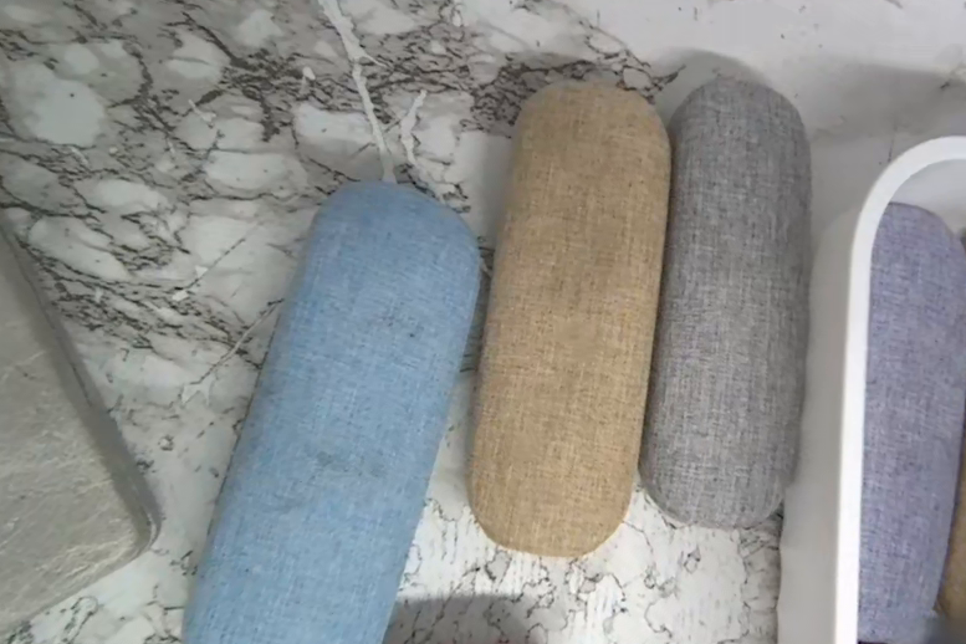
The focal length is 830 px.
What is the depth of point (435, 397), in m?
0.27
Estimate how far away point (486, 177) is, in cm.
31.3
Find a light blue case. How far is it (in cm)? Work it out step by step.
Pixel: (326, 485)
Edge pixels: (243, 422), (430, 477)
Span in pixels = √((430 − 243)² + (477 − 422)²) = 195 px
Physical span ≈ 5.8 cm
Depth = focal length × physical span ÷ span in pixels = 830 × 5.8 ÷ 195 = 24.7 cm
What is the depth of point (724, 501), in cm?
29.4
